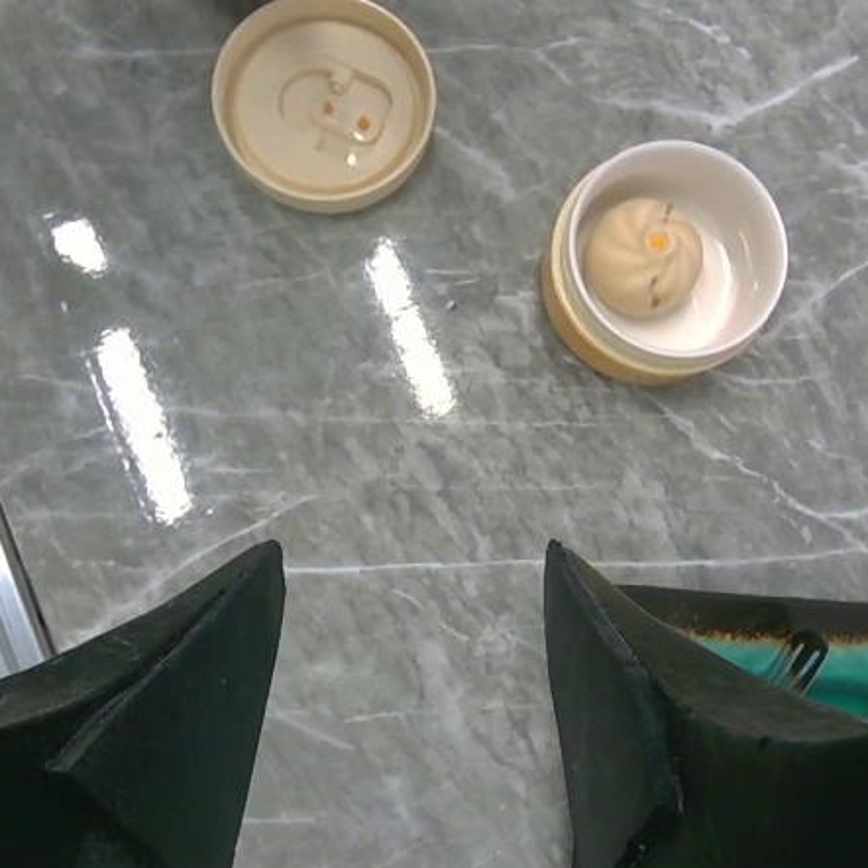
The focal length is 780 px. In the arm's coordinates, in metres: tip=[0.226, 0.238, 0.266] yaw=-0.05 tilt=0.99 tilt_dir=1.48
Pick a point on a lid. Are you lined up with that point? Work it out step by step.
Lid: pixel (325, 83)
Going straight down, the gripper lands at: (399, 558)
Error right in the image ≈ -0.043 m
Error up in the image ≈ 0.256 m
Image right, in the arm's axes = (cos(yaw), sin(yaw)) = (cos(-0.05), sin(-0.05)) = (0.999, -0.050)
Image up, in the arm's axes = (-sin(yaw), cos(yaw)) = (0.050, 0.999)
Move = error right × image right + error up × image up = -0.043 × (0.999, -0.050) + 0.256 × (0.050, 0.999) = (-0.030, 0.258) m
New position = tip + move = (0.226, 0.238) + (-0.030, 0.258) = (0.196, 0.496) m
Length of the move = √((-0.030)² + 0.258²) = 0.260 m
Lined up (within 0.02 m)? 0.260 ≥ 0.02, so no
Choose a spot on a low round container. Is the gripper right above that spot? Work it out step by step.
Low round container: pixel (733, 215)
Going straight down, the gripper lands at: (399, 558)
Error right in the image ≈ 0.168 m
Error up in the image ≈ 0.174 m
Image right, in the arm's axes = (cos(yaw), sin(yaw)) = (cos(-0.05), sin(-0.05)) = (0.999, -0.050)
Image up, in the arm's axes = (-sin(yaw), cos(yaw)) = (0.050, 0.999)
Move = error right × image right + error up × image up = 0.168 × (0.999, -0.050) + 0.174 × (0.050, 0.999) = (0.177, 0.165) m
New position = tip + move = (0.226, 0.238) + (0.177, 0.165) = (0.403, 0.403) m
Length of the move = √(0.177² + 0.165²) = 0.242 m
Lined up (within 0.02 m)? 0.242 ≥ 0.02, so no
